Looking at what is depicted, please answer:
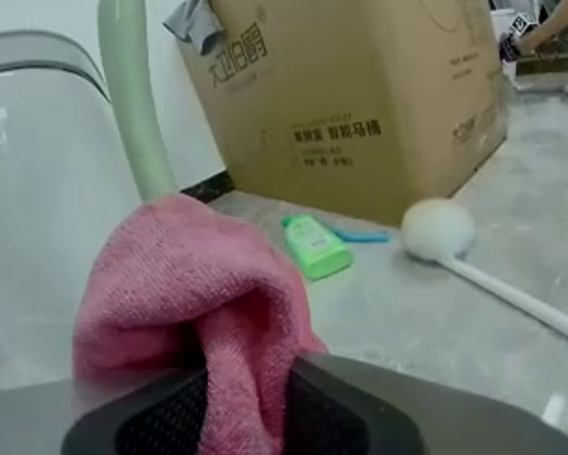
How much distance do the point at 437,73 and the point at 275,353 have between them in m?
0.516

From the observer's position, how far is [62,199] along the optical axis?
10.28 inches

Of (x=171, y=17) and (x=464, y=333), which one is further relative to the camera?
(x=171, y=17)

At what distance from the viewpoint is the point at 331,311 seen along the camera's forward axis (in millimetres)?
391

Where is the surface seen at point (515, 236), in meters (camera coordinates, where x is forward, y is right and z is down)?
(0.380, 0.362, 0.018)

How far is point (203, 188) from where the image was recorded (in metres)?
1.072

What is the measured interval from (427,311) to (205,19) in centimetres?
75.0

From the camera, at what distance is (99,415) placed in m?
0.054

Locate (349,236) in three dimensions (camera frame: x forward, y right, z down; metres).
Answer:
(0.529, 0.125, 0.018)

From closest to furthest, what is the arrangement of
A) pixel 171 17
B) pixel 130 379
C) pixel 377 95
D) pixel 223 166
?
pixel 130 379 → pixel 377 95 → pixel 171 17 → pixel 223 166

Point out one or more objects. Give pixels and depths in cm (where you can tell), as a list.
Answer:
- brown cardboard box (355,41): 38.5 cm
- pink terry cloth (188,301): 8.2 cm
- pale green curved plastic handle (130,80)
- green plastic bottle (312,244): 48.7 cm

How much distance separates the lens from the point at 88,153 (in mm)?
293

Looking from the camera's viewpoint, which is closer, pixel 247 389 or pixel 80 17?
pixel 247 389

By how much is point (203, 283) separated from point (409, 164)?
45.1 centimetres

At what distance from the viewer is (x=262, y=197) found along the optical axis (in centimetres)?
92.3

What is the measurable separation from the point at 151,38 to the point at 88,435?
3.835ft

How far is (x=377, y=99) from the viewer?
16.46 inches

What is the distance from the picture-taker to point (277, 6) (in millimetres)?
442
